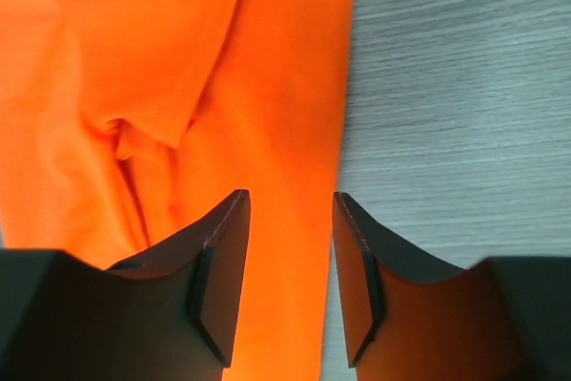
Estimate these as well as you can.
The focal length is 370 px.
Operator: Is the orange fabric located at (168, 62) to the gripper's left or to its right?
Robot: Left
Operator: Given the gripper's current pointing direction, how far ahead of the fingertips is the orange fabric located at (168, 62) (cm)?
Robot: 6.5 centimetres
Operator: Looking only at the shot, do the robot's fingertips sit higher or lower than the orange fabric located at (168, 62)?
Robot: Lower
